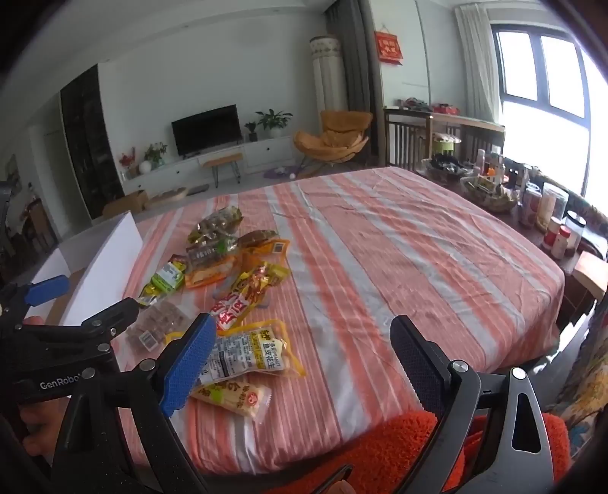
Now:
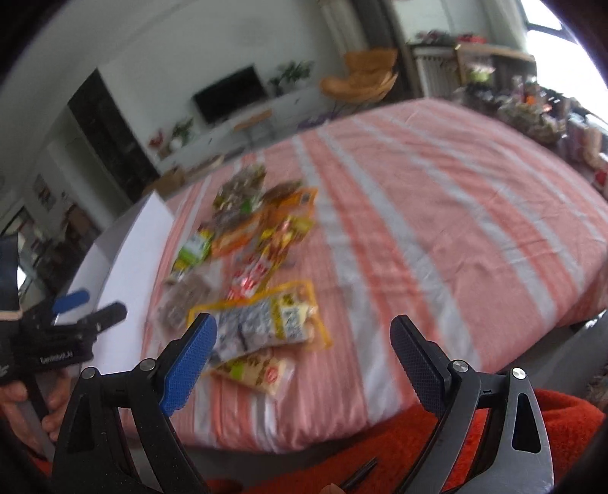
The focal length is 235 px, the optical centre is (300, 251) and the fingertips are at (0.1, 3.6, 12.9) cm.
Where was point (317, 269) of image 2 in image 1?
[289, 311]
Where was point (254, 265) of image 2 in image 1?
[232, 301]
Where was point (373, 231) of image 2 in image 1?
[339, 284]
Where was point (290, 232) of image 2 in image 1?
[267, 277]
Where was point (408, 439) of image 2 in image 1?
[382, 446]
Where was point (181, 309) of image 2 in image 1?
[153, 333]
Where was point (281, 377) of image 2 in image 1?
[260, 401]
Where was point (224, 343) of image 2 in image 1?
[205, 368]
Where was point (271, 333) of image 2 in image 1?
[252, 361]
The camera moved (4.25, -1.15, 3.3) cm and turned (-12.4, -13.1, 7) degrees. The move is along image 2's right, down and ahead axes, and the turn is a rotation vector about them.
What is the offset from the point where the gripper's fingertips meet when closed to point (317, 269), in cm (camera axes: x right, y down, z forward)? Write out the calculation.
In image 1: (289, 311)
Lens distortion: small
Without the rotation = (289, 311) rotated by (12.4, 13.1, -7) degrees = (347, 257)
Shift in x = 347 - 317 = 30 px
Pixels from centre = 347 - 300 = 47 px
Depth = (focal length × move right - pixels from centre × move ahead) / shift = (235 × 4.25 - 47 × 3.3) / 30 = (998.75 - 155.1) / 30 = 843.65 / 30 = 28.1 cm
Right of the camera = (x - centre x) × depth / focal length = (317 - 300) × 28.1 / 235 = 2.0 cm
Down from the camera = (y - centre y) × depth / focal length = (269 - 251) × 28.1 / 235 = 2.2 cm
Offset = (right, down, depth) - fingertips = (2.0, 2.2, 28.1) - (0.1, 3.6, 12.9) = (1.9, -1.4, 15.2) cm
Between the fingers? no
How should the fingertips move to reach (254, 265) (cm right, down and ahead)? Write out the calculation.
In image 1: (232, 301)
Lens distortion: small
Without the rotation = (232, 301) rotated by (12.4, 13.1, -7) degrees = (292, 253)
Shift in x = 292 - 254 = 38 px
Pixels from centre = 292 - 300 = -8 px
Depth = (focal length × move right - pixels from centre × move ahead) / shift = (235 × 4.25 - (-8) × 3.3) / 38 = (998.75 - (-26.4)) / 38 = 1025.15 / 38 = 27.0 cm
Right of the camera ≈ -5.5 cm
Down from the camera ≈ 1.6 cm
Offset = (right, down, depth) - fingertips = (-5.5, 1.6, 27.0) - (0.1, 3.6, 12.9) = (-5.6, -2.0, 14.1) cm
Between the fingers? no
